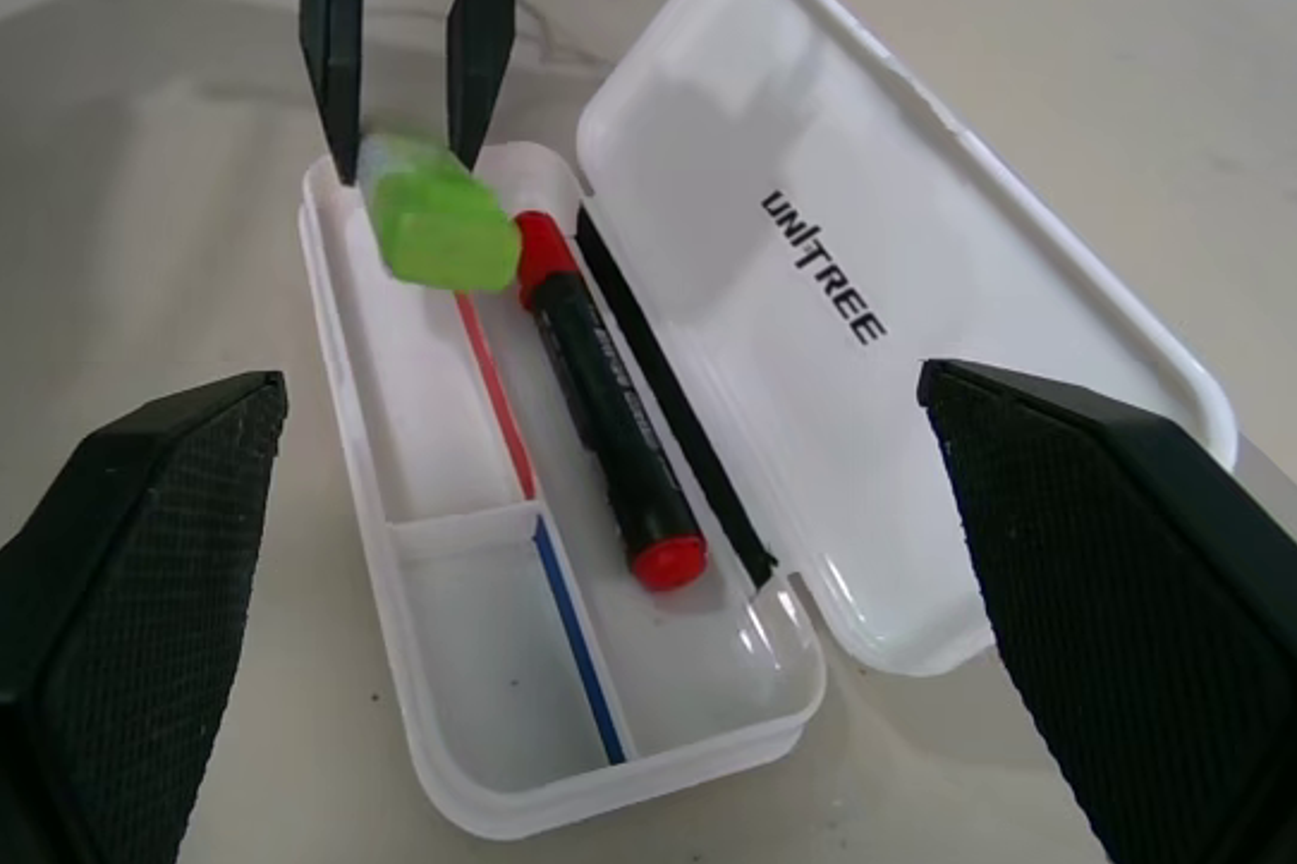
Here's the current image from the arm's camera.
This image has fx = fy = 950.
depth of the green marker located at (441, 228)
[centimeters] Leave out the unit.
21.0

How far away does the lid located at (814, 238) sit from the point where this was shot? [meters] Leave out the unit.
0.223

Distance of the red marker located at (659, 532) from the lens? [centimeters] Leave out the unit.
21.5

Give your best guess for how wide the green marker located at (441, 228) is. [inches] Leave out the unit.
1.4

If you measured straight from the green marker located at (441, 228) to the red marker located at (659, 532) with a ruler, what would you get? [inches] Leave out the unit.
3.3

